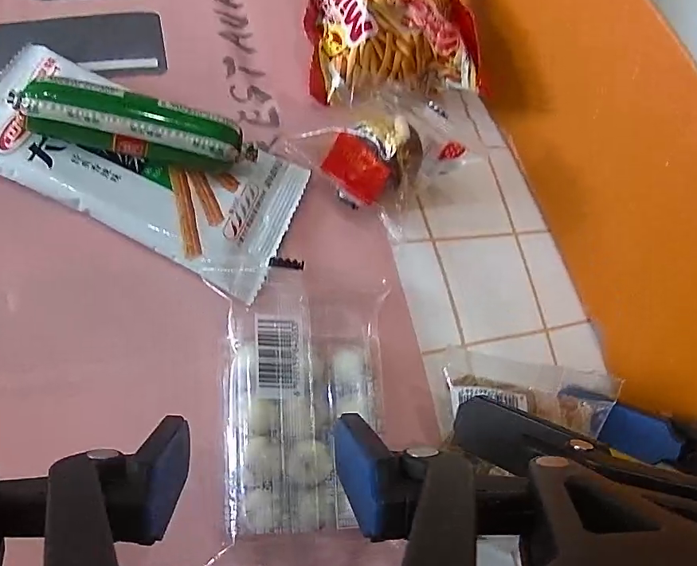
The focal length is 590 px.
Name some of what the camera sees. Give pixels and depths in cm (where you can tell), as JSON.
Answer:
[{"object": "orange box", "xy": [618, 170], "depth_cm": 24.5}, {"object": "white-and-silver sachet", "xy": [132, 178], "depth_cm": 21.0}, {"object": "green sausage-shaped stick", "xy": [132, 126], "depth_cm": 19.5}, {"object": "tiled table", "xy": [491, 250], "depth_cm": 27.1}, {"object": "clear-wrapped chocolate-coloured cake", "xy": [379, 158]}]

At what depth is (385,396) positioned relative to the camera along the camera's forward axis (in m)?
0.224

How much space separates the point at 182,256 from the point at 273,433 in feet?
0.239

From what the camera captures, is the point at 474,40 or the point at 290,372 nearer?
the point at 290,372

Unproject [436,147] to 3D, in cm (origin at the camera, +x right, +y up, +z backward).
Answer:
(3.7, 5.5, -23.8)

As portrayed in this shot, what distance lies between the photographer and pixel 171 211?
212 mm

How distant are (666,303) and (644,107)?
0.085 meters

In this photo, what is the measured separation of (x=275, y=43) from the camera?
0.273 meters

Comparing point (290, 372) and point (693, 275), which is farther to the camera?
point (693, 275)

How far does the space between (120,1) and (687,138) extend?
0.265 m

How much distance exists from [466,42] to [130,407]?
21.7 cm

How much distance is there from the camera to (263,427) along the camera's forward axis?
0.188 m

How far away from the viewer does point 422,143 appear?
0.241 meters

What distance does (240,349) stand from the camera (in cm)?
19.5

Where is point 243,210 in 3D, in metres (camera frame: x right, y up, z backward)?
(-0.040, 0.028, -0.224)

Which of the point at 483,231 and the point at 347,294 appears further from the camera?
the point at 483,231

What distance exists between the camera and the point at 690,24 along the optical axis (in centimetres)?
36.8

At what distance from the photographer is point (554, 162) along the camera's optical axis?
278 millimetres
